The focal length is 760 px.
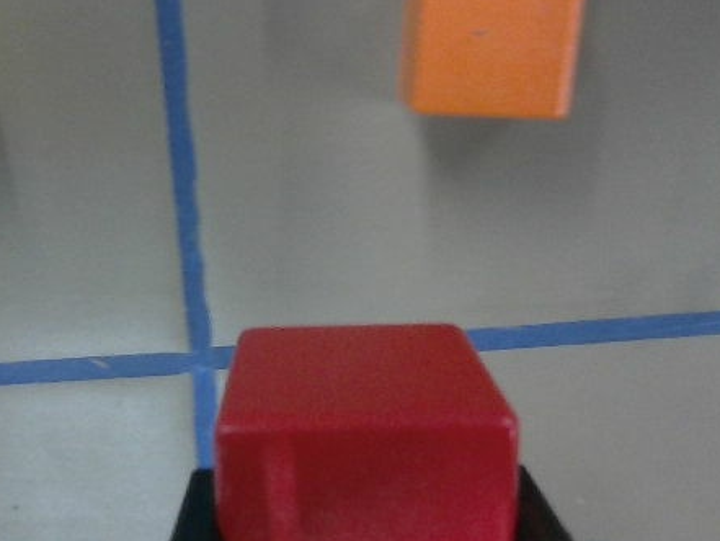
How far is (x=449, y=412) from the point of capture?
127 mm

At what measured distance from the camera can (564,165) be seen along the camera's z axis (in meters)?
0.297

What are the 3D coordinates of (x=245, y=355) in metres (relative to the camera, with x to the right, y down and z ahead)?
(-0.023, 0.017, 0.152)

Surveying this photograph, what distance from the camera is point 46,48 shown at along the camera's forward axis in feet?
0.898

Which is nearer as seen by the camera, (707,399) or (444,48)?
(444,48)

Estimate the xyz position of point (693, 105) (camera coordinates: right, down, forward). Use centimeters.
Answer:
(12.5, -6.2, 29.3)

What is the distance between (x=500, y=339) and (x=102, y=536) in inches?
7.55

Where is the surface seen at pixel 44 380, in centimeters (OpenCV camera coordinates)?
(-13.1, 4.6, 31.0)

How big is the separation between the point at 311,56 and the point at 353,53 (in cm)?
1.6

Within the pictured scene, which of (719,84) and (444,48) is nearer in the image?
(444,48)

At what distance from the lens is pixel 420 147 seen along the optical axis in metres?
0.292

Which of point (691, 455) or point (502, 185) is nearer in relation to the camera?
point (502, 185)

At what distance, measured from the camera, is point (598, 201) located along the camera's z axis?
0.988 feet

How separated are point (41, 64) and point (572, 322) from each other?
231 mm

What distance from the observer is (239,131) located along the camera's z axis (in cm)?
28.7

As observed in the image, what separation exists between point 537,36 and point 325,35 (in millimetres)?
82

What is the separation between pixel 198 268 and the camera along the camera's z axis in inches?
11.83

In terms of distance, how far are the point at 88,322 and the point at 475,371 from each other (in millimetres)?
208

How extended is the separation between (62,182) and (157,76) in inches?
2.22

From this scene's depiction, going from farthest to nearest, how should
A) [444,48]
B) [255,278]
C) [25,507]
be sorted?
1. [25,507]
2. [255,278]
3. [444,48]

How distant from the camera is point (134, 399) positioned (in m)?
0.314

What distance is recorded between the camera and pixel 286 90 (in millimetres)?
284

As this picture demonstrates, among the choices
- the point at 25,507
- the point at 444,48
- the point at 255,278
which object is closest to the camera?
the point at 444,48
